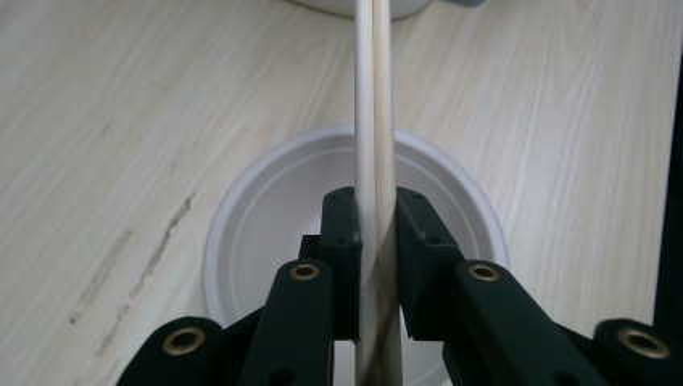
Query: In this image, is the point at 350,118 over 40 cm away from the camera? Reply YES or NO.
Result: NO
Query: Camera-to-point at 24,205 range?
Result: 21.8 cm
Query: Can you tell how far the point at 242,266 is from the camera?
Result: 16.7 cm
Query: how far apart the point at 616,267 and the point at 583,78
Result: 12.8 cm
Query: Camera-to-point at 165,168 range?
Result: 22.3 cm
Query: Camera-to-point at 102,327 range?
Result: 19.1 cm
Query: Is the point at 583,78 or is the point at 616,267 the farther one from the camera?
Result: the point at 583,78
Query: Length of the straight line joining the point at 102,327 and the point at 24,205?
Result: 9.9 cm
